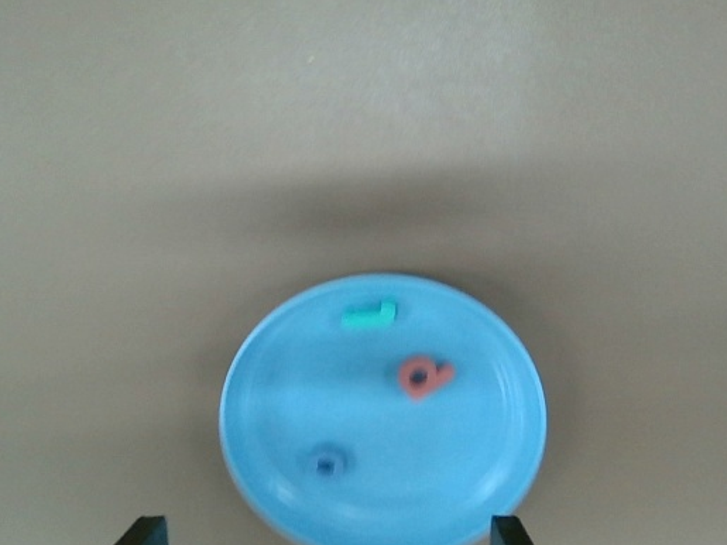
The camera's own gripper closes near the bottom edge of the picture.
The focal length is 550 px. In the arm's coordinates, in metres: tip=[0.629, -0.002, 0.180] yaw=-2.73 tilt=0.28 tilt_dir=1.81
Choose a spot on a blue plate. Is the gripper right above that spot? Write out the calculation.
Blue plate: pixel (475, 449)
Going straight down, the gripper lands at: (361, 321)
Error right in the picture ~ 0.072 m
Error up in the picture ~ -0.090 m
Picture right, in the arm's axes = (cos(yaw), sin(yaw)) = (cos(-2.73), sin(-2.73)) = (-0.916, -0.400)
Picture up, in the arm's axes = (-sin(yaw), cos(yaw)) = (0.400, -0.916)
Move = error right * picture right + error up * picture up = 0.072 * (-0.916, -0.400) + (-0.090) * (0.400, -0.916) = (-0.102, 0.054) m
New position = tip + move = (0.629, -0.002) + (-0.102, 0.054) = (0.527, 0.052) m
Distance to move = sqrt((-0.102)**2 + 0.054**2) = 0.115 m
Lined up (within 0.02 m)? 0.115 >= 0.02, so no
